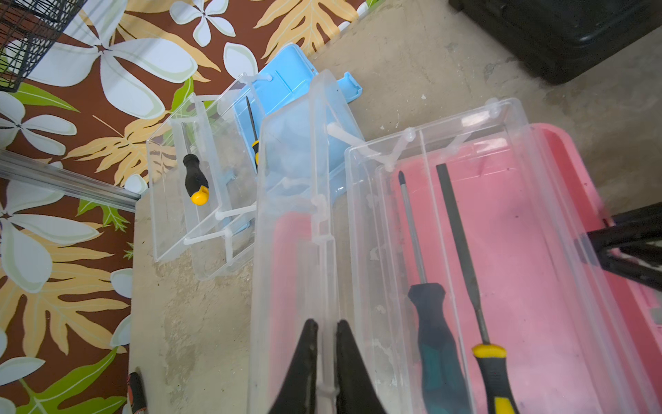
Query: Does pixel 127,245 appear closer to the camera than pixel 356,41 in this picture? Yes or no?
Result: No.
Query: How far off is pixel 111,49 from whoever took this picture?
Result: 39.9 cm, roughly.
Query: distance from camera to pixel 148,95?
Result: Roughly 47.6 cm.
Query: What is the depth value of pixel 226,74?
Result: About 49.7 cm.
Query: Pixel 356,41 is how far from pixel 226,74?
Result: Straight line: 28.0 cm.
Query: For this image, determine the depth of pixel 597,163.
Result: It's roughly 24.4 cm from the lens.
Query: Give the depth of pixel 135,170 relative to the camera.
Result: 60.8 cm, roughly.
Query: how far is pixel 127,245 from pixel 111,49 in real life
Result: That's roughly 44.3 cm.
